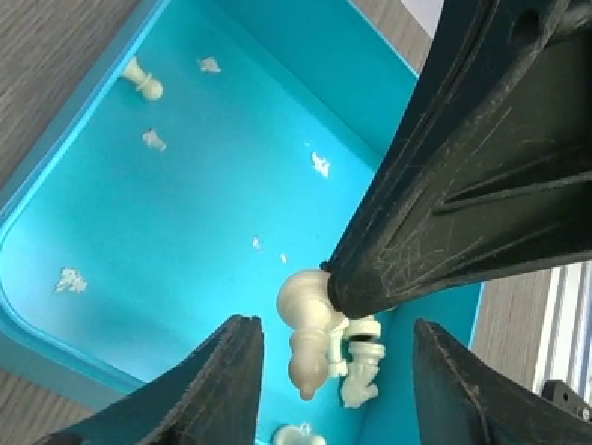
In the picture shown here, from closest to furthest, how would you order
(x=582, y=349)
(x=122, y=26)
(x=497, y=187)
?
(x=497, y=187)
(x=122, y=26)
(x=582, y=349)

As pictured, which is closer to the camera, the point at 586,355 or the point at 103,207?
the point at 103,207

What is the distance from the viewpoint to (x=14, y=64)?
0.223m

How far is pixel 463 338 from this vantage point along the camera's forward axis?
0.847ft

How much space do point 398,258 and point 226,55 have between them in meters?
0.168

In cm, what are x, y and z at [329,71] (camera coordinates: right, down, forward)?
(1.7, -7.4, 29.5)

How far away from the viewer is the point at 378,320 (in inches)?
11.87

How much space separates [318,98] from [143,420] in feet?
0.821

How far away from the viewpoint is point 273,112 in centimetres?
29.3

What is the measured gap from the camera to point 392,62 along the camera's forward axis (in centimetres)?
27.5

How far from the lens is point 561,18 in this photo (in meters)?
0.122

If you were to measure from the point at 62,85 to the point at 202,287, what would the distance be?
93 millimetres

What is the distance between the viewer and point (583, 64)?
0.446ft

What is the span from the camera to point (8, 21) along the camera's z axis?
0.740 feet

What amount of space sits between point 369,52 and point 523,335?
0.229 m

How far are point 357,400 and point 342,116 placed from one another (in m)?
0.147

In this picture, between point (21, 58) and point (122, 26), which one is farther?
point (122, 26)

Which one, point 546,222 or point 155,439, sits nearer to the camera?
point 155,439

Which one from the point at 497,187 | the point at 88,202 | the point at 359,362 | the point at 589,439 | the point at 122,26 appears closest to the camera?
the point at 589,439

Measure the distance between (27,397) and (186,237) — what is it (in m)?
0.083

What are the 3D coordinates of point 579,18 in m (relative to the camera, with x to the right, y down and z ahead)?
(0.060, -0.043, 0.123)

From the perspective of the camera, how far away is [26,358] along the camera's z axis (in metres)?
0.168

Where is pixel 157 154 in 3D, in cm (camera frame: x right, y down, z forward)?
(-5.6, -2.7, 24.8)
